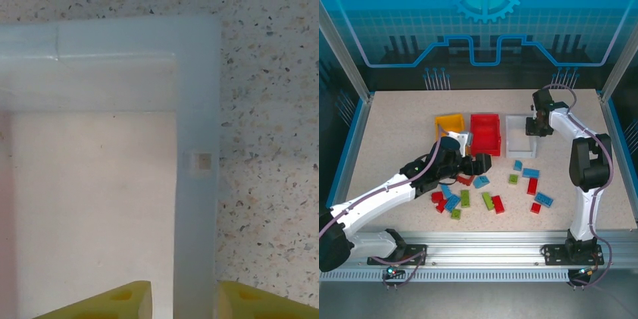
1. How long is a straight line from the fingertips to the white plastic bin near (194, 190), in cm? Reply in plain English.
From the fingertips, the distance to the white plastic bin near (194, 190) comes to 3.9 cm.
